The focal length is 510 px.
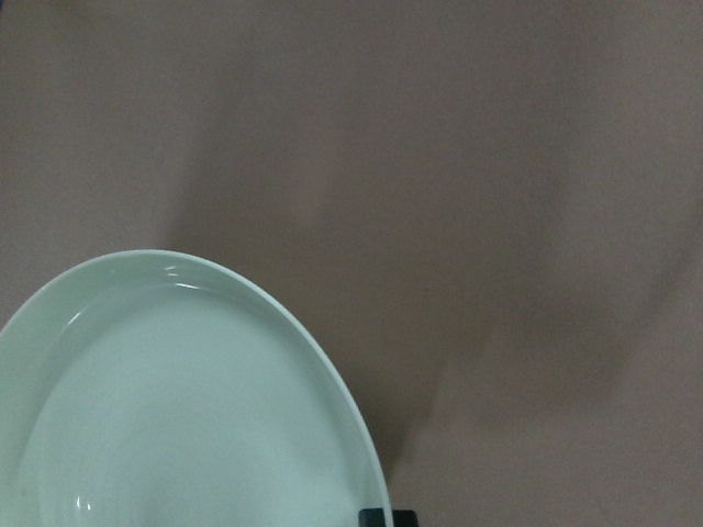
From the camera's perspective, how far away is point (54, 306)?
20.8 centimetres

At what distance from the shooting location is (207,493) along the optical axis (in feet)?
0.629

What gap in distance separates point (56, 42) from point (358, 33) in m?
0.163

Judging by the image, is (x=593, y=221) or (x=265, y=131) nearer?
(x=593, y=221)

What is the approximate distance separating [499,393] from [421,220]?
0.065 meters

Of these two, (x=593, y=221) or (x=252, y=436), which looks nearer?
(x=593, y=221)

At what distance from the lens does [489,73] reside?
17.4cm

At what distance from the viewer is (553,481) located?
16.2 centimetres

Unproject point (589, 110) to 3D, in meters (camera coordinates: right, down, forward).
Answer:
(0.076, -0.050, 0.162)

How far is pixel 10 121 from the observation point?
0.866ft

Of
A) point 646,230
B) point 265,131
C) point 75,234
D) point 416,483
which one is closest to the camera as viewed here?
point 646,230

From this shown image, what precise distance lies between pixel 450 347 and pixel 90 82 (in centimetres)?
20.6

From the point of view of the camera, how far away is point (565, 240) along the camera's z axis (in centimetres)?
16.4

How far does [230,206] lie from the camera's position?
210 mm

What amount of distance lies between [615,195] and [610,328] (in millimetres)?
41

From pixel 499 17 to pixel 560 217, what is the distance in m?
0.072

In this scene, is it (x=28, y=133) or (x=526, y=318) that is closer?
(x=526, y=318)

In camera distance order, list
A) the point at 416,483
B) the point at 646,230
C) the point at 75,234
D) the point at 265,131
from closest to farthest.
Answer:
the point at 646,230 → the point at 416,483 → the point at 265,131 → the point at 75,234

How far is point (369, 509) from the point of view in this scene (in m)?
0.170

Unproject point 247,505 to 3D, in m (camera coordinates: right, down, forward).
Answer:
(-0.038, 0.087, 0.185)

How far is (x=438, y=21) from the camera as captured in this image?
180mm

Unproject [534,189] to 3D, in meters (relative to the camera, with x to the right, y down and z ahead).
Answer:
(0.060, -0.025, 0.168)

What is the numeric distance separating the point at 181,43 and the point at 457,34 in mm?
120
